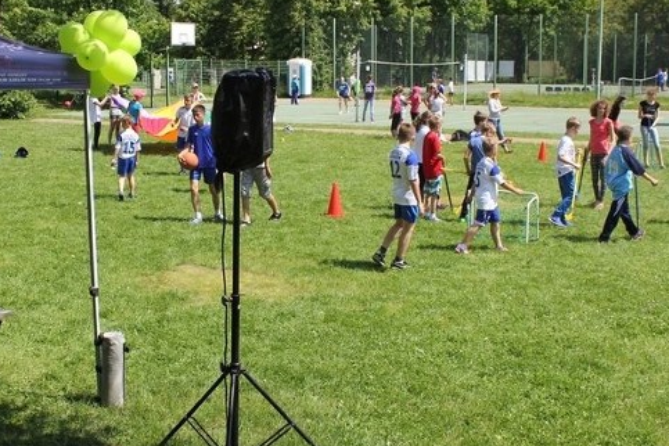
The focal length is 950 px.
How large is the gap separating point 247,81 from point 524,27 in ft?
148

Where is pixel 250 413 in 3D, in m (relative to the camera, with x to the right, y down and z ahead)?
(-0.57, 1.27, 6.33)

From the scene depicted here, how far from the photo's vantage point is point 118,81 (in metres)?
6.25

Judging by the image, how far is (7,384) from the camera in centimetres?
680

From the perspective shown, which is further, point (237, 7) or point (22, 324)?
point (237, 7)

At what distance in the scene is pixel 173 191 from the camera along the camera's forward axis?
642 inches

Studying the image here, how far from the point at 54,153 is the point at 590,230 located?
44.4 feet

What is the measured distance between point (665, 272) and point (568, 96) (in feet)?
115

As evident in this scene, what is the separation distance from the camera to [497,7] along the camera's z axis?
72702 millimetres

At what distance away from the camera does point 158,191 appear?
16264mm

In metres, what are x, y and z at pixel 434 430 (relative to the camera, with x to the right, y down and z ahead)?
(0.63, 1.33, 6.23)

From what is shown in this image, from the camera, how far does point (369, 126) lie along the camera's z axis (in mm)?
32166

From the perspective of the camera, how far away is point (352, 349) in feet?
25.8

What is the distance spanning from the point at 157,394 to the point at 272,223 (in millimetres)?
6900

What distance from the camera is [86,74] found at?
6.23 meters

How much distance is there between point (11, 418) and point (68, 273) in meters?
4.20

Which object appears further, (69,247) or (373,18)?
(373,18)

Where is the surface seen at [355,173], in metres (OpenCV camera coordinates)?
(0.41, -0.99, 19.08)

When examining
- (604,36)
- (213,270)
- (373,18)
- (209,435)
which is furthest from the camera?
(373,18)

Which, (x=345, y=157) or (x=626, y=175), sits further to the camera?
(x=345, y=157)

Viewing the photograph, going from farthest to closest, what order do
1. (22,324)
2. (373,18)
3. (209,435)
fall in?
(373,18) > (22,324) > (209,435)

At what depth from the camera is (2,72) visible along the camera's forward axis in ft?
18.3

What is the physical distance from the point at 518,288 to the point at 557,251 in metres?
2.18
